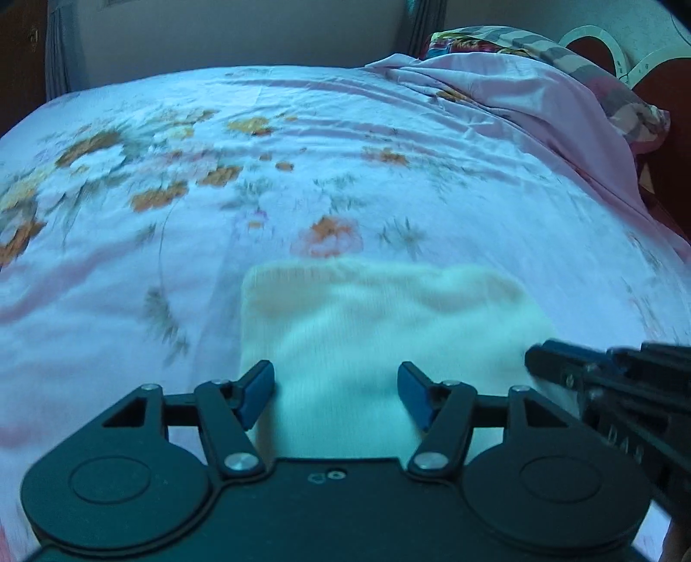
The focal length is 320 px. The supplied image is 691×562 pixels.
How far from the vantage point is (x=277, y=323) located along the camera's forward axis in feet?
0.579

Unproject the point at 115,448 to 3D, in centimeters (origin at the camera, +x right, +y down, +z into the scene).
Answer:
(-5.1, 3.6, 5.4)

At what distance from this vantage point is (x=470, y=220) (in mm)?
298

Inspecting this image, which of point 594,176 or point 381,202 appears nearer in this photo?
point 381,202

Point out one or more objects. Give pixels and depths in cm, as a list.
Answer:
- bedsheet (346, 173): 32.7 cm
- small garment (380, 329): 17.8 cm

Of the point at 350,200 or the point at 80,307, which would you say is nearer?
the point at 80,307

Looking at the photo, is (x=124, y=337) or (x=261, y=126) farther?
(x=261, y=126)

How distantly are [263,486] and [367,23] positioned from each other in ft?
6.082

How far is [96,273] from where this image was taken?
7.56 inches

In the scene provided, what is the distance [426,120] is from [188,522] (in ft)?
2.057

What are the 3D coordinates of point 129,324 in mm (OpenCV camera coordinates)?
(-131, 20, 172)

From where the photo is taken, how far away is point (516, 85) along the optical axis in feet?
1.642

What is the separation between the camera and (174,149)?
33.5cm

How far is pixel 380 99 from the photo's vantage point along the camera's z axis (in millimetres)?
568

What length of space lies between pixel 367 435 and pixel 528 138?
0.648m

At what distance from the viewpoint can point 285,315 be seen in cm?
18.0

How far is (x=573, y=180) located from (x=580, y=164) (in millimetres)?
71

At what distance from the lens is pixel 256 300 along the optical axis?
18.7 cm
